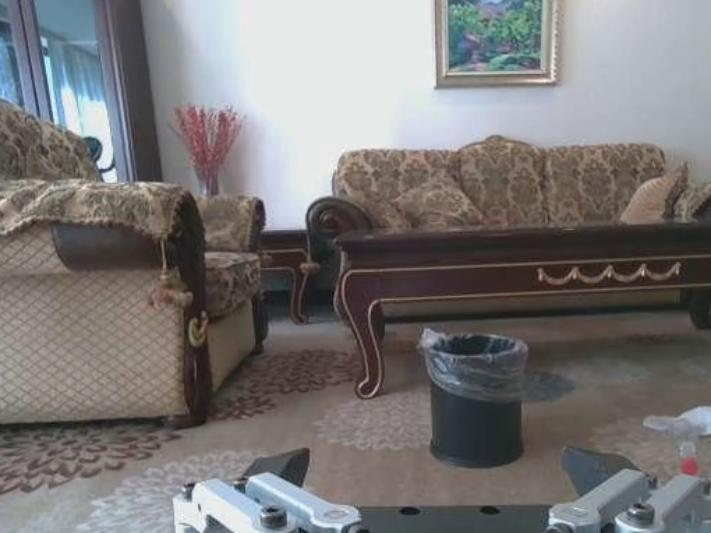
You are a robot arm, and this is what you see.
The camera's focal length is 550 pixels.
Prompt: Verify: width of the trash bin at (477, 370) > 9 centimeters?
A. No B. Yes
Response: B

